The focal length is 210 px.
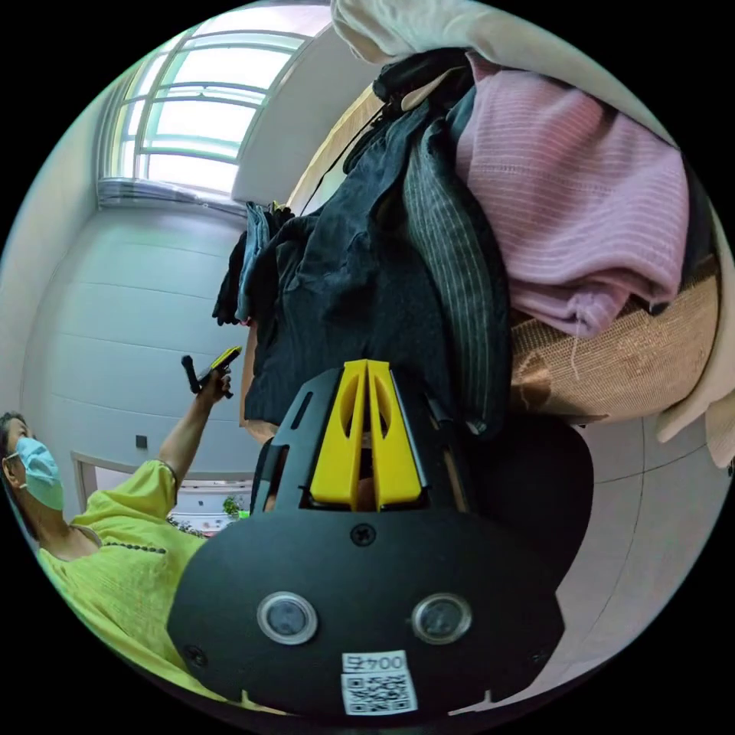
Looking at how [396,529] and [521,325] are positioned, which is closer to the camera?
[396,529]

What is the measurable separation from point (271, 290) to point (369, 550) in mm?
666

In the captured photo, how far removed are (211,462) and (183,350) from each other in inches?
36.37

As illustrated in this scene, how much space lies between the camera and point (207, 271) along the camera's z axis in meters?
1.518

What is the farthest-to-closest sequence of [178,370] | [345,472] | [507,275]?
[178,370] → [507,275] → [345,472]

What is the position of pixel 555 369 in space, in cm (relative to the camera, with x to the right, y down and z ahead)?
(9.8, -0.3, 8.7)

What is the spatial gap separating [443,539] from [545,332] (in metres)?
0.100

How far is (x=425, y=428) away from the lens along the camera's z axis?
3.13 inches

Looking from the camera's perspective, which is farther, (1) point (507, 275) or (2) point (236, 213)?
(2) point (236, 213)

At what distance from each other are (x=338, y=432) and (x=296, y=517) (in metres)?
0.036

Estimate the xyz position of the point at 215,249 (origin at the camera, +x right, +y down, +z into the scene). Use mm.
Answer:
(-1515, -1232, 1570)

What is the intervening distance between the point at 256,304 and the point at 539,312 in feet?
2.357

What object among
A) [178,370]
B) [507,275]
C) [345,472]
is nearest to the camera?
[345,472]

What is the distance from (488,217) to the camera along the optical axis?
83 mm

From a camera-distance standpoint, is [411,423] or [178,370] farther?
[178,370]

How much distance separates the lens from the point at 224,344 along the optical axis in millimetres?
1572

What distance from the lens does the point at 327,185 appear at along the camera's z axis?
0.451 metres

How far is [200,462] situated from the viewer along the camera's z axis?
4.211 feet

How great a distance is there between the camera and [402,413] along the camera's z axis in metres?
0.087

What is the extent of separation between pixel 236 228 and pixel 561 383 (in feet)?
8.895

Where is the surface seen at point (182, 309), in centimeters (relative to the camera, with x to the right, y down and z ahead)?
(-159.2, -55.3, 136.1)

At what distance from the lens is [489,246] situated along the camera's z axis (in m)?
0.086

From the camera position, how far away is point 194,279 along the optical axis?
4.709 feet
